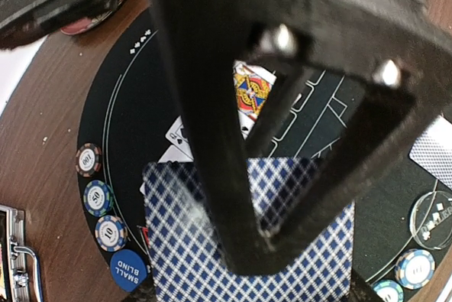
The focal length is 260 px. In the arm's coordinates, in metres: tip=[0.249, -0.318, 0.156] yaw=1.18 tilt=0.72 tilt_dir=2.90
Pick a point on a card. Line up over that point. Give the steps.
Card: at (441, 151)
Where the gripper would land: (253, 272)
Gap right in the image: about 0.185 m
Gap up in the image: about 0.077 m
Image right, in the arm's axes = (cos(yaw), sin(yaw)) = (cos(1.18), sin(1.18)) = (0.381, 0.925)
Image up, in the arm's axes = (-sin(yaw), cos(yaw)) = (-0.925, 0.381)
Move = gap right * image right + gap up * image up = 0.185 * (0.381, 0.925) + 0.077 * (-0.925, 0.381) = (-0.001, 0.200) m
Target = tip + move = (0.249, -0.318) + (-0.001, 0.200) = (0.248, -0.118) m
Distance to move = sqrt((-0.001)^2 + 0.200^2) = 0.200 m
Lined up to begin with (within 0.02 m)? 0.200 >= 0.02, so no
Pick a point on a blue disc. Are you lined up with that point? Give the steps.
Blue disc: at (127, 267)
Where the gripper would land: (253, 272)
Gap right in the image: about -0.152 m
Gap up in the image: about -0.043 m
Image right, in the arm's axes = (cos(yaw), sin(yaw)) = (cos(1.18), sin(1.18)) = (0.381, 0.925)
Image up, in the arm's axes = (-sin(yaw), cos(yaw)) = (-0.925, 0.381)
Move = gap right * image right + gap up * image up = -0.152 * (0.381, 0.925) + (-0.043) * (-0.925, 0.381) = (-0.018, -0.157) m
Target = tip + move = (0.249, -0.318) + (-0.018, -0.157) = (0.231, -0.475) m
Distance to move = sqrt((-0.018)^2 + (-0.157)^2) = 0.158 m
Lined up (within 0.02 m)? 0.158 >= 0.02, so no
